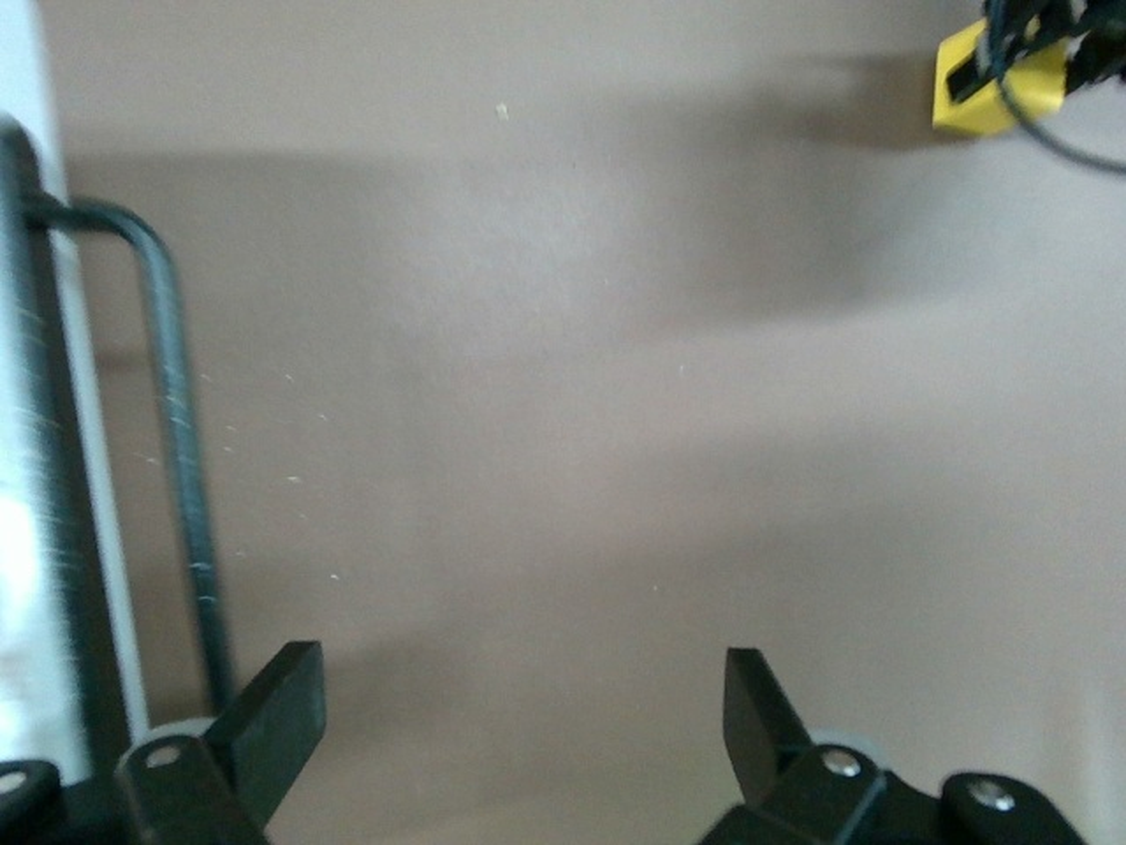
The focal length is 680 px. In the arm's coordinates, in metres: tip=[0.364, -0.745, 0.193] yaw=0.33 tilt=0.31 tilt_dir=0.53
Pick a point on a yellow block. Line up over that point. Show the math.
Yellow block: pixel (1038, 78)
Where the gripper would land: (435, 541)
Gap right in the image ≈ 0.332 m
Gap up in the image ≈ 0.250 m
Image right, in the arm's axes = (cos(yaw), sin(yaw)) = (cos(0.33), sin(0.33)) = (0.946, 0.324)
Image up, in the arm's axes = (-sin(yaw), cos(yaw)) = (-0.324, 0.946)
Move = gap right × image right + gap up × image up = 0.332 × (0.946, 0.324) + 0.250 × (-0.324, 0.946) = (0.233, 0.344) m
New position = tip + move = (0.364, -0.745) + (0.233, 0.344) = (0.597, -0.401) m
Length of the move = √(0.233² + 0.344²) = 0.415 m
Lined up before moving (within 0.02 m)? 0.415 ≥ 0.02, so no
